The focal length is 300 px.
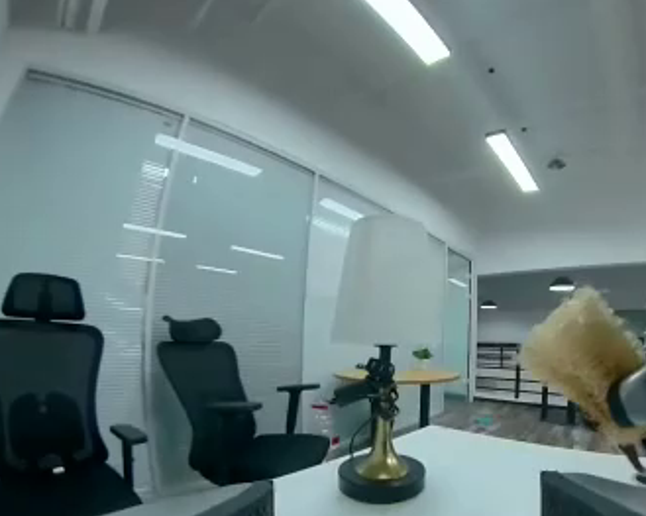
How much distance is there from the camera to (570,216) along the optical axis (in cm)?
343.0

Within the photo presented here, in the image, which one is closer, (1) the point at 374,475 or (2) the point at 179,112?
(1) the point at 374,475

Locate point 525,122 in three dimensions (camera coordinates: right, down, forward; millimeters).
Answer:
(2306, -1820, 3086)

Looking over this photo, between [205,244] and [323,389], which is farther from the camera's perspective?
[323,389]

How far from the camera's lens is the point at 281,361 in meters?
2.17

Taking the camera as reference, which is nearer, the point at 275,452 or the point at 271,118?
the point at 275,452

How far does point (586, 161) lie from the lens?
317.5 cm

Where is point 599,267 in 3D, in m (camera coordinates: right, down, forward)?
(3.782, -0.098, 3.038)

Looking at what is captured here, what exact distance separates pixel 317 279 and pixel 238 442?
1.42m

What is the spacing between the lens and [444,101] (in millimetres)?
2976

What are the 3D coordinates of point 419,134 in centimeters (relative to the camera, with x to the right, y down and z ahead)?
(109.8, -156.9, 355.3)

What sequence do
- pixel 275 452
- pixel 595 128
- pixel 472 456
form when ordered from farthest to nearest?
1. pixel 595 128
2. pixel 275 452
3. pixel 472 456

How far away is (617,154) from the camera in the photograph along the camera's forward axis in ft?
9.19

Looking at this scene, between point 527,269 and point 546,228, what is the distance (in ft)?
2.32

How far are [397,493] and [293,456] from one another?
1082 millimetres

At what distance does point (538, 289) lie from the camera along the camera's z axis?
169.02 inches

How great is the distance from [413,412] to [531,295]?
131.99 inches

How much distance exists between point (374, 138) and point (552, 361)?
3408mm

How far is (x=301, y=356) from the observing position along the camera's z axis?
2259 millimetres

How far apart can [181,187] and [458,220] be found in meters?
3.71

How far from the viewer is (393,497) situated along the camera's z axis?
0.949 ft

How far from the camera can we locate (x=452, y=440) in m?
0.51

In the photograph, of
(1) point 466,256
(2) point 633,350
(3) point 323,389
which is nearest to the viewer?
(2) point 633,350
